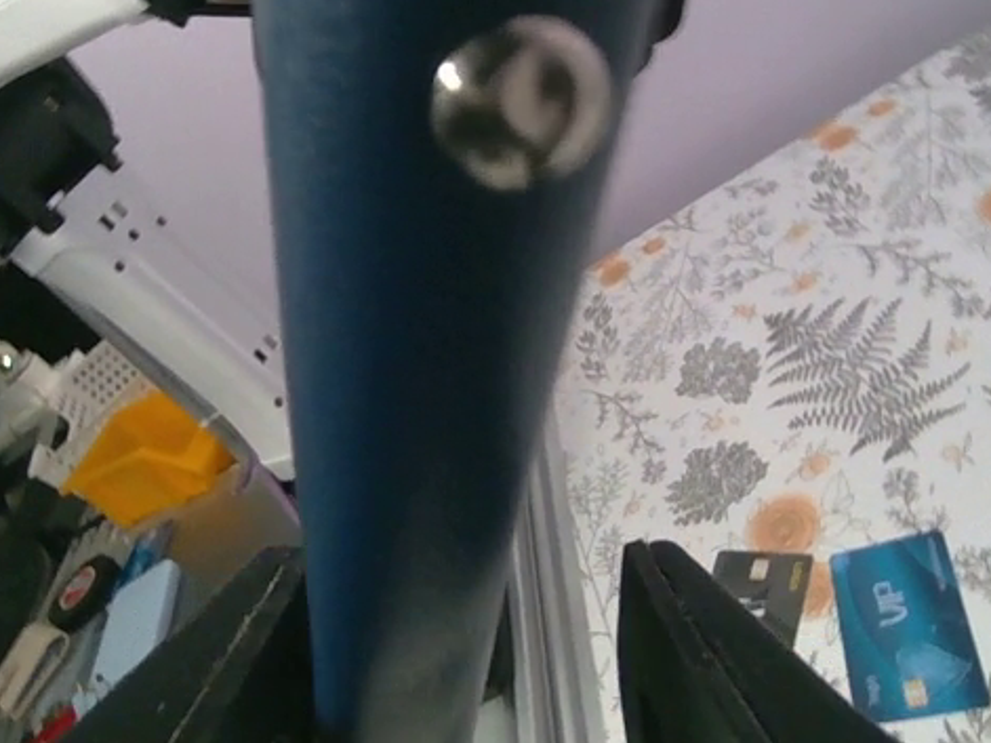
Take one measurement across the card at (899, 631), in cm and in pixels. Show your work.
Actual span ≈ 5.3 cm
Opposite edges: (844, 644), (967, 616)
Span in pixels = sqrt((967 - 844)^2 + (644 - 616)^2) = 126 px
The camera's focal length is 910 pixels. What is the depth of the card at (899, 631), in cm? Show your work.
Distance from the camera = focal length * actual span / span in pixels = 910 * 5.3 / 126 = 38.3 cm
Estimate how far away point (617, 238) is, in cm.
81.9
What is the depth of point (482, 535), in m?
0.065
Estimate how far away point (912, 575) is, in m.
0.410
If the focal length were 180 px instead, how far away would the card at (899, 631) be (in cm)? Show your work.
Distance from the camera = focal length * actual span / span in pixels = 180 * 5.3 / 126 = 7.6 cm
